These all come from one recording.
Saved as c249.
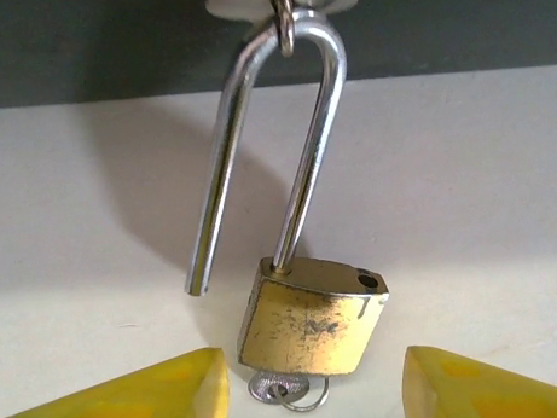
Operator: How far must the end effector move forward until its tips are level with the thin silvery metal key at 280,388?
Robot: 0.8 inches.
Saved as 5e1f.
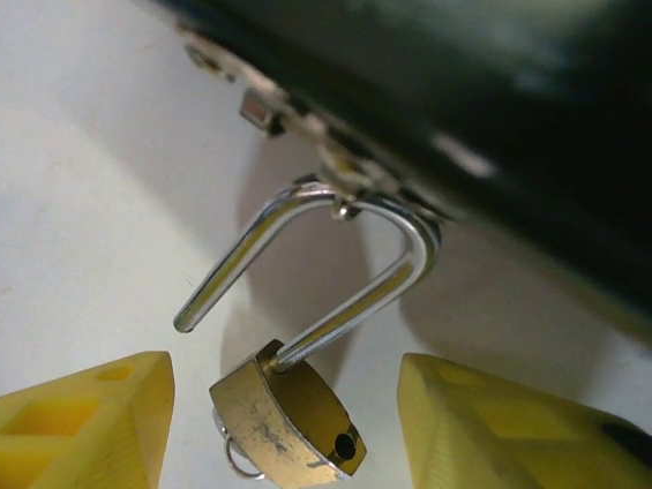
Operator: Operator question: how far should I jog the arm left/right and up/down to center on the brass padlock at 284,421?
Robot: Left by 0.0 inches, then down by 0.2 inches.
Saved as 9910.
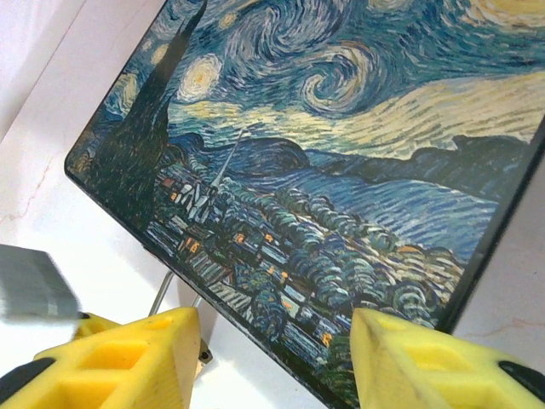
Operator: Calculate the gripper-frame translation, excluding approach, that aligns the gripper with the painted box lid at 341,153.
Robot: Right by 0.9 inches, then up by 1.4 inches.
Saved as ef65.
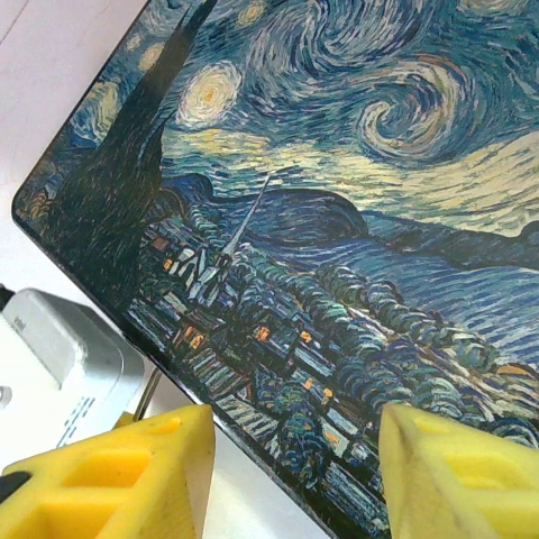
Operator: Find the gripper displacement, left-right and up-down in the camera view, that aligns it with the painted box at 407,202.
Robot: Right by 1.1 inches, then up by 1.4 inches.
